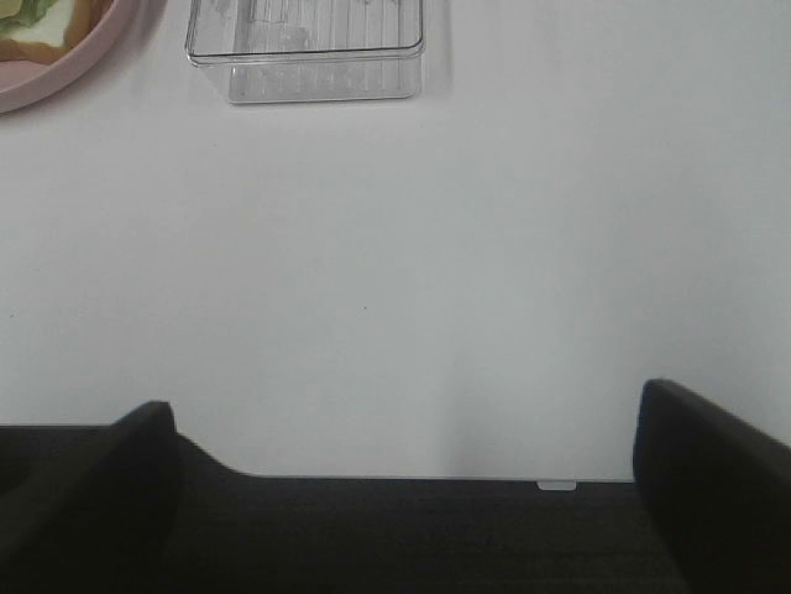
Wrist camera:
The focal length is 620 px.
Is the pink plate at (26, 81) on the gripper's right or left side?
Left.

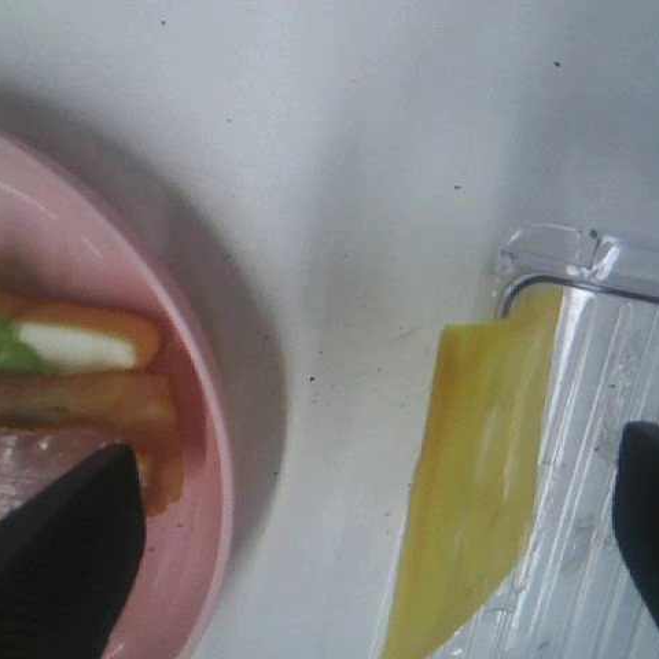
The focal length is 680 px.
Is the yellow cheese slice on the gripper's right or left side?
Right.

